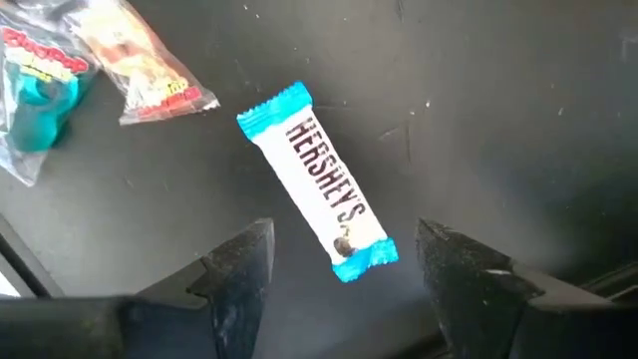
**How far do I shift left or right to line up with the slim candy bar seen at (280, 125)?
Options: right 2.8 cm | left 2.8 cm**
left 2.8 cm

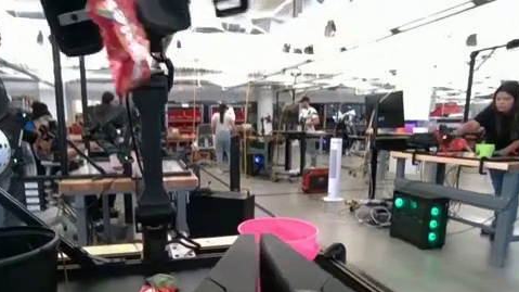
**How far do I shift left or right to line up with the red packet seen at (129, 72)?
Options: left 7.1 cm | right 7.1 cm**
left 7.1 cm

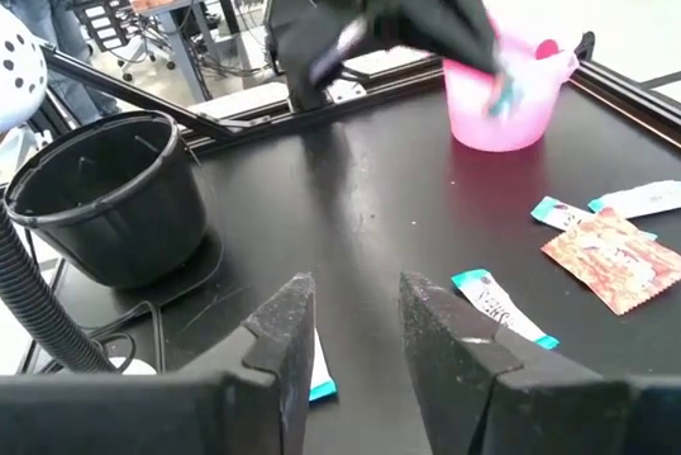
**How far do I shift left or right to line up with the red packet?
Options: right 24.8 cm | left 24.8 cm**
right 24.8 cm

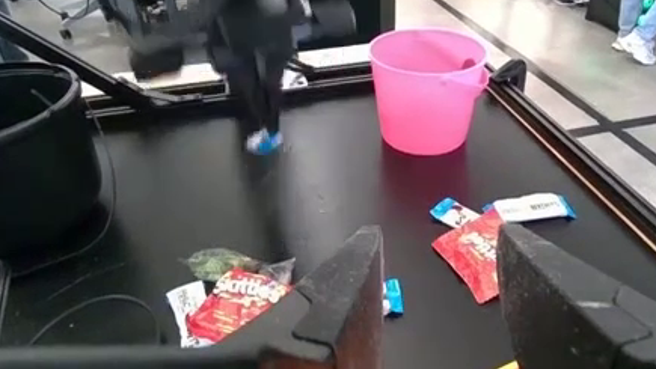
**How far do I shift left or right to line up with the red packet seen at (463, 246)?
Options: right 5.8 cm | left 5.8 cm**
right 5.8 cm

